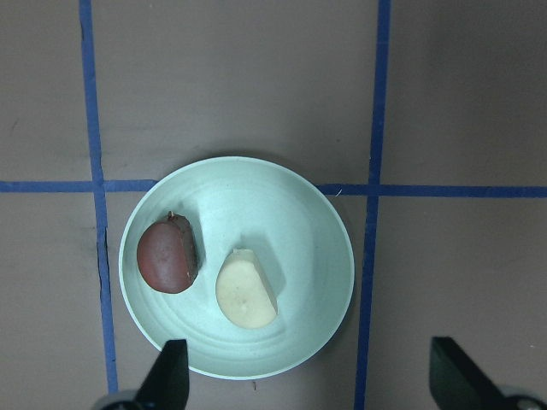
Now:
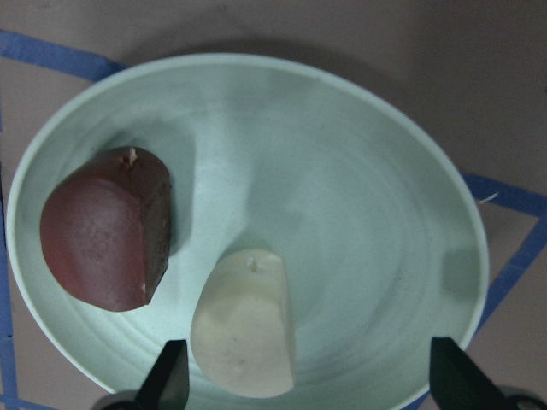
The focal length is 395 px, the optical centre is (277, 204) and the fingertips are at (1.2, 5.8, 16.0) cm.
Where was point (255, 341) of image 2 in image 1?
[247, 286]
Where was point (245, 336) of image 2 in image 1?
[242, 285]
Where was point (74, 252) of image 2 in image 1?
[154, 261]
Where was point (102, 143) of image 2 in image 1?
[156, 217]
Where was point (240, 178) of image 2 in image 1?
[222, 217]
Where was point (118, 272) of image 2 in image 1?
[175, 268]
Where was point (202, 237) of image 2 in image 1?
[212, 253]
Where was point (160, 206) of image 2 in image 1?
[188, 236]
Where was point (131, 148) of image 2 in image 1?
[170, 211]
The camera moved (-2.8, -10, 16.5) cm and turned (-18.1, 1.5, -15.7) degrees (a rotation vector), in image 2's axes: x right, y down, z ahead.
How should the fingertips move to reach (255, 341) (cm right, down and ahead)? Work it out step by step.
Same point in image 1: (247, 286)
Lens distortion: small
With the camera's turn undone = (247, 286) rotated by (18.1, -1.5, 15.7) degrees = (233, 149)
Disparity in y = 149 - 341 = -192 px
Pixels from centre = 149 - 204 = -55 px
Depth = (focal length · move down - pixels from centre · move ahead) / disparity = (395 · (-10) - (-55) · 16.5) / (-192) = (-3950 - (-907.5)) / (-192) = -3042.5 / (-192) = 15.8 cm
Right of the camera = (x - centre x) · depth / focal length = (255 - 277) · 15.8 / 395 = -0.9 cm
Down from the camera = (y - centre y) · depth / focal length = (341 - 204) · 15.8 / 395 = 5.5 cm
Offset = (right, down, depth) - fingertips = (-0.9, 5.5, 15.8) - (1.2, 5.8, 16.0) = (-2.1, -0.3, -0.2) cm
Is that point where the fingertips would close? maybe
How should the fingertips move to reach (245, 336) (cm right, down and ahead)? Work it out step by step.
Same point in image 1: (242, 285)
Lens distortion: small
With the camera's turn undone = (242, 285) rotated by (18.1, -1.5, 15.7) degrees = (229, 147)
Disparity in y = 147 - 336 = -189 px
Pixels from centre = 147 - 204 = -57 px
Depth = (focal length · move down - pixels from centre · move ahead) / disparity = (395 · (-10) - (-57) · 16.5) / (-189) = (-3950 - (-940.5)) / (-189) = -3009.5 / (-189) = 15.9 cm
Right of the camera = (x - centre x) · depth / focal length = (245 - 277) · 15.9 / 395 = -1.3 cm
Down from the camera = (y - centre y) · depth / focal length = (336 - 204) · 15.9 / 395 = 5.3 cm
Offset = (right, down, depth) - fingertips = (-1.3, 5.3, 15.9) - (1.2, 5.8, 16.0) = (-2.5, -0.5, -0.1) cm
Is that point where the fingertips would close? maybe
